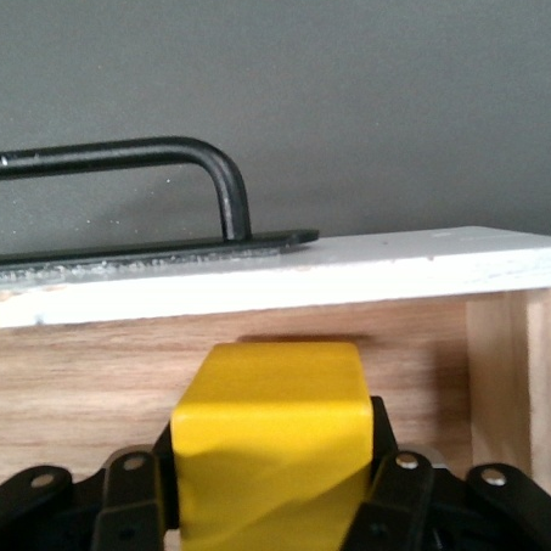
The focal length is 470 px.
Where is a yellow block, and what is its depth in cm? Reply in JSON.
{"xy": [271, 422], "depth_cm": 10.9}
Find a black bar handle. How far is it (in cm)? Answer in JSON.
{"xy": [152, 150], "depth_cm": 13.3}
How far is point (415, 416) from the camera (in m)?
0.172
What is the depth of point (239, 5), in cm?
26.3
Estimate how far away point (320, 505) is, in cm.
11.2
